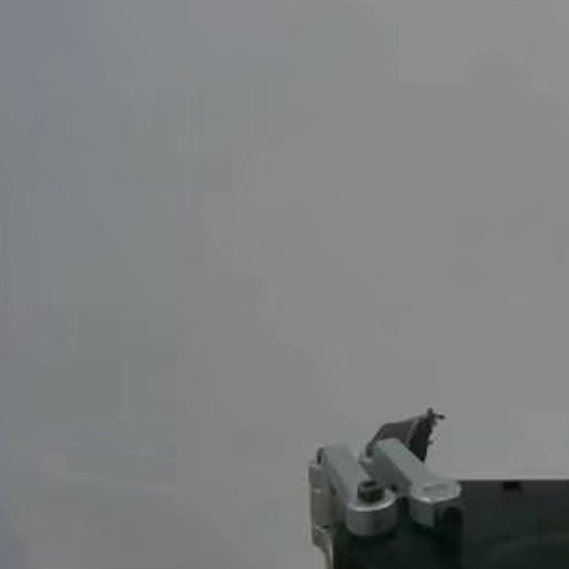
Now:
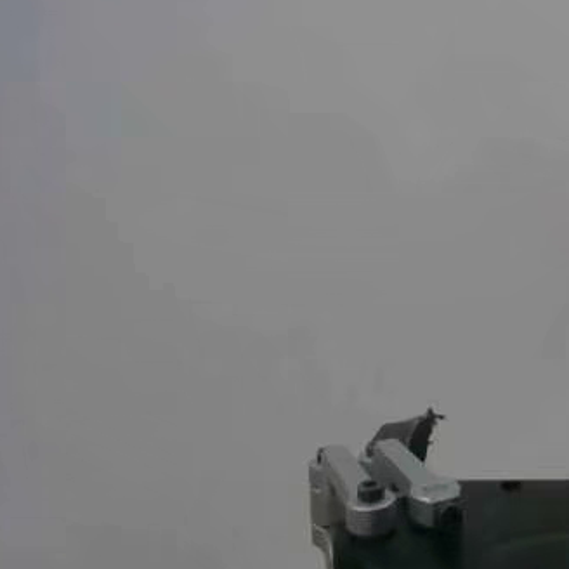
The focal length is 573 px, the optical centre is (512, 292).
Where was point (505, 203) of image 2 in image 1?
[516, 129]
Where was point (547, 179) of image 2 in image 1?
[559, 104]
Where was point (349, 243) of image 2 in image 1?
[358, 170]
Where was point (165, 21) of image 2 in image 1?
out of view
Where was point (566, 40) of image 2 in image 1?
out of view
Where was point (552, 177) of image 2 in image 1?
[565, 102]
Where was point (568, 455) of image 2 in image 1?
out of view
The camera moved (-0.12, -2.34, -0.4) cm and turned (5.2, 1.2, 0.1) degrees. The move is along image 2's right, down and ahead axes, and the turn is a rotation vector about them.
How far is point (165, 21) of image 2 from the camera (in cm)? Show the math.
In image 1: out of view, so can't triangulate
Depth ≈ 64.0 cm
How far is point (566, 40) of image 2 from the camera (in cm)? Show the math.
In image 1: out of view, so can't triangulate
Depth ≈ 74.1 cm
